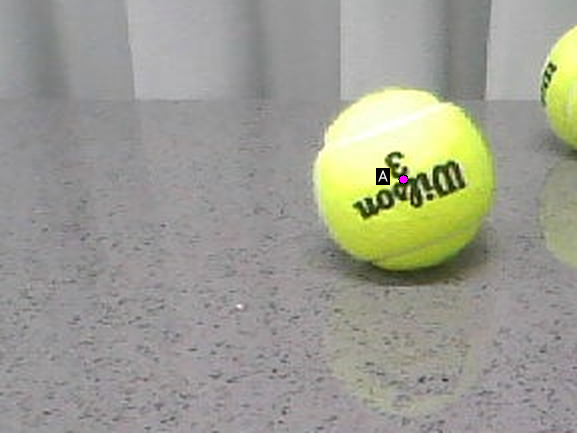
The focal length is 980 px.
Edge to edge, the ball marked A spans sixty-seven millimetres.
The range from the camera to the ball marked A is three hundred fifty-one millimetres.
